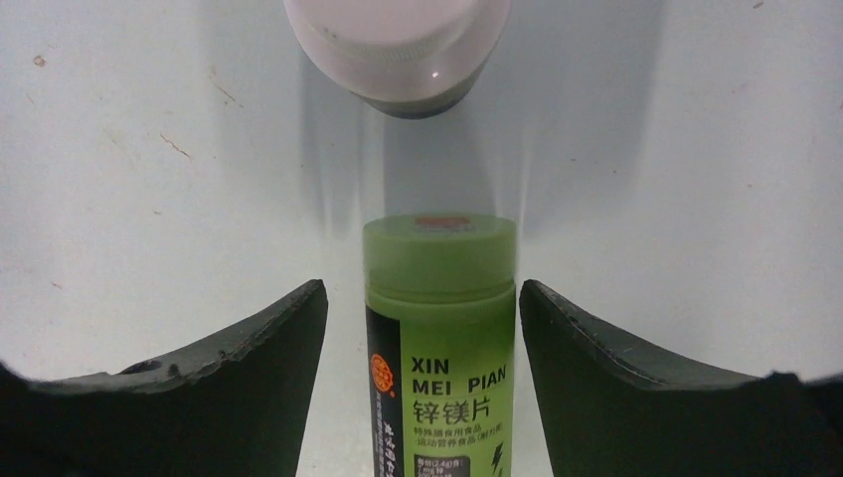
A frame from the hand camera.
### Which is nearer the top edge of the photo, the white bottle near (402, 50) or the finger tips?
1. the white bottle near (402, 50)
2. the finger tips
1.

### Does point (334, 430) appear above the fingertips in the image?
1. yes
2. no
2.

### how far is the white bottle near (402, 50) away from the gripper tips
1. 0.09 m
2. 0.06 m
1.

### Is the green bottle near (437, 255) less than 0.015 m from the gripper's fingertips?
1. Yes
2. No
2.

